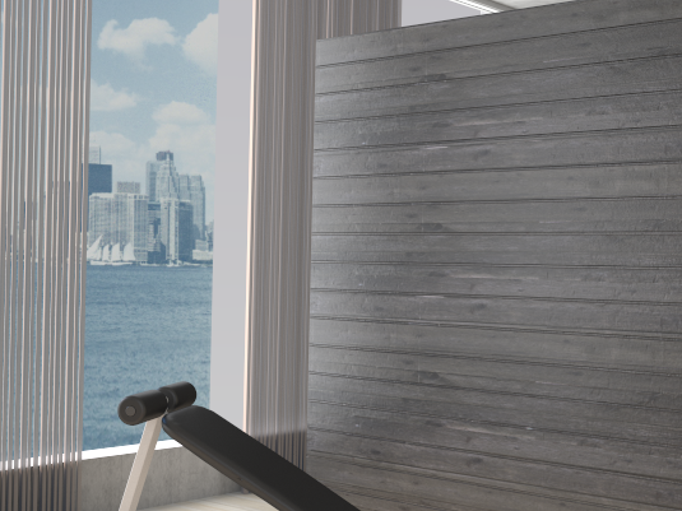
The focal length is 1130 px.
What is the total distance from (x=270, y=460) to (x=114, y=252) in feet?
102

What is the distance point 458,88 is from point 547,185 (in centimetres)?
60

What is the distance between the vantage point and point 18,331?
15.0 feet

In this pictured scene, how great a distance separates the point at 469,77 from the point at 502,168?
1.37ft

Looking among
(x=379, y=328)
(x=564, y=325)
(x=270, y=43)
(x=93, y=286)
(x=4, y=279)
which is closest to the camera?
(x=564, y=325)

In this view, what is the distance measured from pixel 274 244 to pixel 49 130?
1.34m

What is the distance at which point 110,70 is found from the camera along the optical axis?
33717mm

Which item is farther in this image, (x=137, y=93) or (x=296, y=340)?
(x=137, y=93)

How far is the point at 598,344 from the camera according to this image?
414cm

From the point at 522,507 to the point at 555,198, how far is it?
3.97ft

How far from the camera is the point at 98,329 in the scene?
3357 cm

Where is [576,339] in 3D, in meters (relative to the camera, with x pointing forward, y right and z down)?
(4.21, 0.89, 0.32)

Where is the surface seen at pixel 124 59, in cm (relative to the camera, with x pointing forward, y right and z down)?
(3383, -637, -578)

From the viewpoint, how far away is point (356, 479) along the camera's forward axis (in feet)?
16.2

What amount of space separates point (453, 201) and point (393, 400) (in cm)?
89

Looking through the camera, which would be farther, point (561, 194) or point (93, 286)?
point (93, 286)

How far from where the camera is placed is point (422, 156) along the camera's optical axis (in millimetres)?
4731

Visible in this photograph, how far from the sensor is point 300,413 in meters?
5.79

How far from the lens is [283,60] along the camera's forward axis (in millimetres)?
5653

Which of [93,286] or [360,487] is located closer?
[360,487]

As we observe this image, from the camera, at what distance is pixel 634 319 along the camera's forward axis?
4.05 m

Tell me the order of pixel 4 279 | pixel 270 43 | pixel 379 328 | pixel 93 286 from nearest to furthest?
pixel 4 279, pixel 379 328, pixel 270 43, pixel 93 286

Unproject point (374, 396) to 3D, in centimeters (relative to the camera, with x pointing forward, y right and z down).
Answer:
(488, 14, 61)
